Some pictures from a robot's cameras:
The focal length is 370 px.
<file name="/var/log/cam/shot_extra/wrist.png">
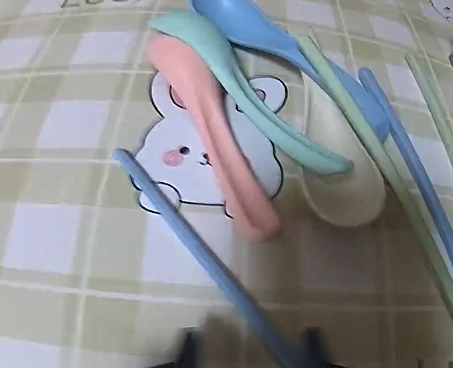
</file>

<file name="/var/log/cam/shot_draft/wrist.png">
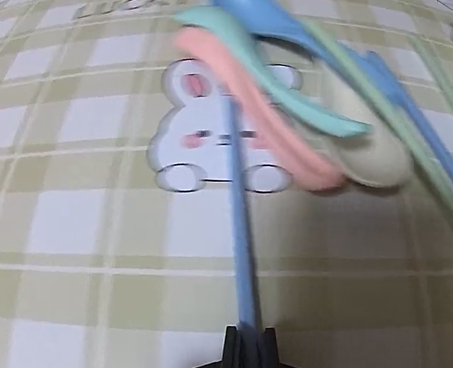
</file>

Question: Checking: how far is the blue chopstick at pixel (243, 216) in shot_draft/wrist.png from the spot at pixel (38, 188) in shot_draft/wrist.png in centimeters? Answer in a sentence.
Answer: They're about 9.9 centimeters apart.

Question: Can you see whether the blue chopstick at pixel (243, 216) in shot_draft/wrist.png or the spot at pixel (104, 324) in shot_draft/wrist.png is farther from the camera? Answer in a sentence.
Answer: That's the blue chopstick at pixel (243, 216) in shot_draft/wrist.png.

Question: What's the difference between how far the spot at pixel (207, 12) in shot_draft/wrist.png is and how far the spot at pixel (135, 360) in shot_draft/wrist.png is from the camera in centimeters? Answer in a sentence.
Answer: That's about 7.7 centimeters.

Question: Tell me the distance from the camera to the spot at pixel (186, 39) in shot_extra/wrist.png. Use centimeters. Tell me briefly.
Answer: Looks like 18.1 centimeters.

